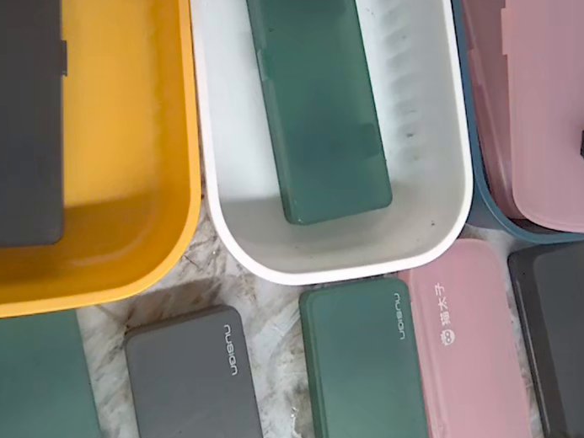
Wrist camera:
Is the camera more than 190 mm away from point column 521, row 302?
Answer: yep
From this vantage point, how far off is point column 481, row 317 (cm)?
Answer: Approximately 40.3 cm.
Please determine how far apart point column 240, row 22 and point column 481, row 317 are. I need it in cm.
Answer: Just about 24.8 cm.
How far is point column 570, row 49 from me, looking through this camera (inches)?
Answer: Looks like 12.0 in.
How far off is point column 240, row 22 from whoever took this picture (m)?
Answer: 0.361 m, roughly.
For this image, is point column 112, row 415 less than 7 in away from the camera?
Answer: nope
